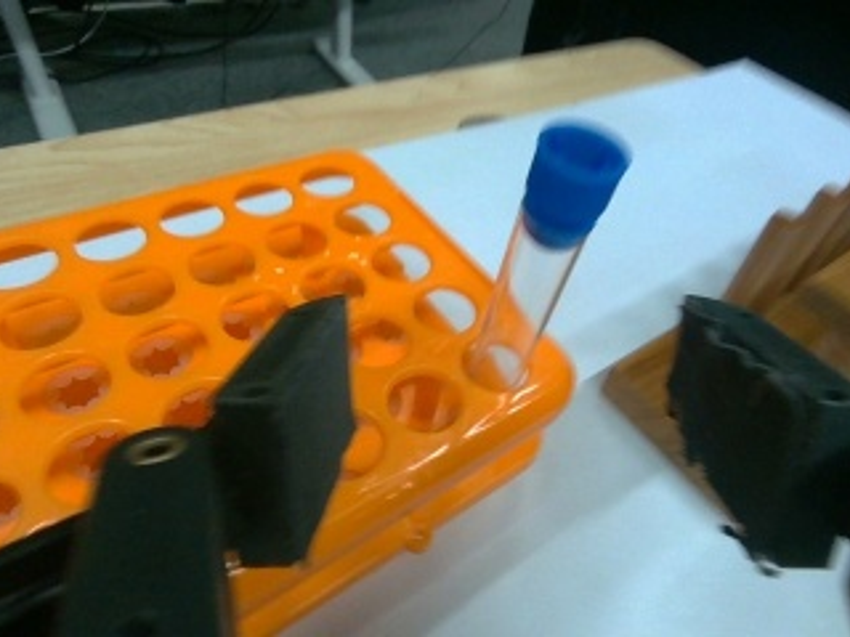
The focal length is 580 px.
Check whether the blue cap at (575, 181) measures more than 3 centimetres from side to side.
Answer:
No
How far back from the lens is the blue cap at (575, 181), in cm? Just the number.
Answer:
9.6
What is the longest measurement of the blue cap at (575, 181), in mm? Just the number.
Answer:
21
